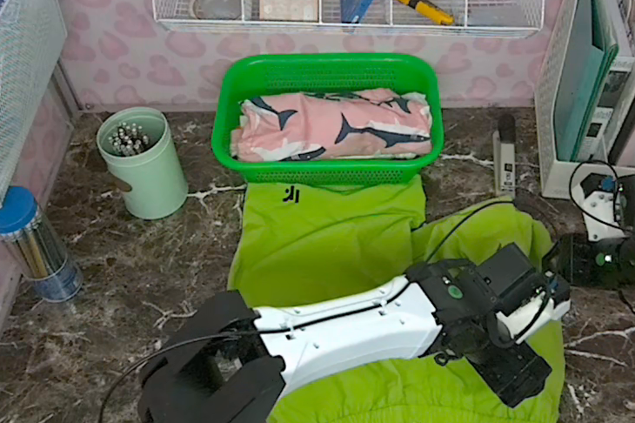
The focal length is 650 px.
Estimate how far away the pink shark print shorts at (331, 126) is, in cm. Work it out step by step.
True size ≈ 10.6 cm
Edge pixels: (330, 92), (332, 159)
Size in pixels = √((332 - 330)² + (159 - 92)²) = 67 px
Distance from the camera = focal length · true size / size in pixels = 650 · 10.6 / 67 = 102.8 cm
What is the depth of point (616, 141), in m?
1.020
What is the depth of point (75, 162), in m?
1.158
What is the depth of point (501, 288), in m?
0.662
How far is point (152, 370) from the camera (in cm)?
52.2
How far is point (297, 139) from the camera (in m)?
1.023
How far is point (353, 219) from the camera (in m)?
1.048
